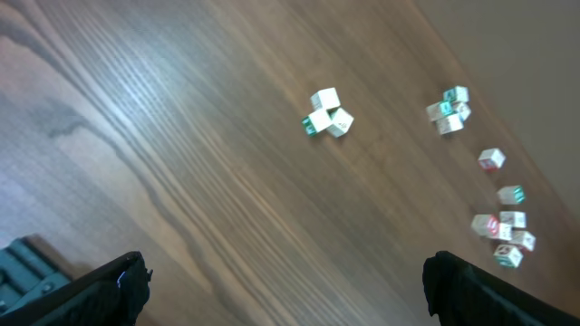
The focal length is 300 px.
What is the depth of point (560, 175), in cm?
64.6
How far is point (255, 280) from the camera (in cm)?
39.6
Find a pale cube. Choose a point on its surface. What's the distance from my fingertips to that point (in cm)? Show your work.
Where the fingertips would meet: pixel (287, 268), depth ≈ 9.5 cm
Pale cube: pixel (324, 100), depth ≈ 44.7 cm
Forward = object depth - fingertip depth = 44.7 - 9.5 = 35.2 cm
Right of the fingertips ≈ 5.3 cm
Down from the fingertips ≈ -13.1 cm
Straight-line distance = √(forward² + right² + down²) = √(35.2² + 5.3² + (-13.1)²) = 37.9 cm
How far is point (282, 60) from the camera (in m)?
0.464
